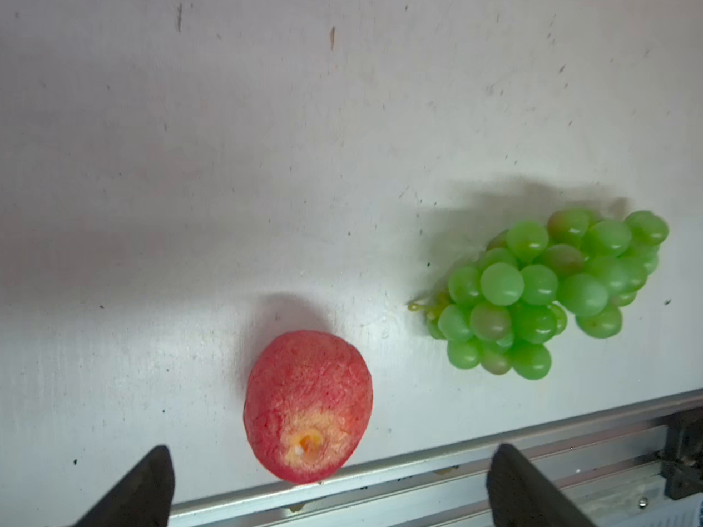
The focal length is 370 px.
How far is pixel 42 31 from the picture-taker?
0.13 meters

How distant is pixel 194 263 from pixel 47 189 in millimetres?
63

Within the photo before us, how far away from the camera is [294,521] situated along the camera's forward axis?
209 mm

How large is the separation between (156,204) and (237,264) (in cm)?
4.3

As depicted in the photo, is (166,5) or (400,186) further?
(400,186)

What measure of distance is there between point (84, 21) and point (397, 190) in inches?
5.99

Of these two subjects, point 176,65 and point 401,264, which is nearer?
point 176,65

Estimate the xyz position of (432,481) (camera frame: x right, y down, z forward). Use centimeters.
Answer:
(5.2, 13.1, 24.6)

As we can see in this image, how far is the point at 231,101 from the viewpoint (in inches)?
6.41

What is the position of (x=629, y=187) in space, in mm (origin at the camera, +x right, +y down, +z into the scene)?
(190, -49, 269)

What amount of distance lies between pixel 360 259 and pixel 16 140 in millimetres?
155

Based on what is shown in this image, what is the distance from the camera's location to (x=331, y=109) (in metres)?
0.18

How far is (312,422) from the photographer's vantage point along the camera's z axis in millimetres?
146

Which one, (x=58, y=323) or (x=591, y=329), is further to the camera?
(x=591, y=329)

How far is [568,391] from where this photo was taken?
27.9 centimetres

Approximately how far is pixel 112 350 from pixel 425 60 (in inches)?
7.91

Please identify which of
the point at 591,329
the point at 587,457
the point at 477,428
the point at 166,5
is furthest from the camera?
the point at 587,457

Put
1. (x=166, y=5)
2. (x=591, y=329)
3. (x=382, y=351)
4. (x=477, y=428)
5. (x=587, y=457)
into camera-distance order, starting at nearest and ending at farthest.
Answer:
(x=166, y=5) → (x=591, y=329) → (x=382, y=351) → (x=477, y=428) → (x=587, y=457)

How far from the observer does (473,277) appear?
0.18 metres

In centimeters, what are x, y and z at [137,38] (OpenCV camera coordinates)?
(-8.8, -8.6, 14.5)

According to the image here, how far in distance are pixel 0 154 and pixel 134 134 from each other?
48mm

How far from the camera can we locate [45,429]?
0.508ft

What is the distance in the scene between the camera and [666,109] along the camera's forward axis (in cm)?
27.1
